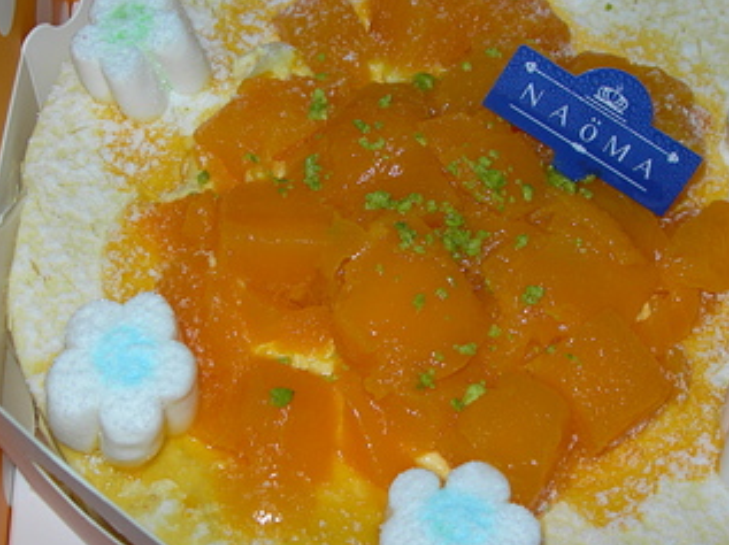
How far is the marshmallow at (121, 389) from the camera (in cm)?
24.6
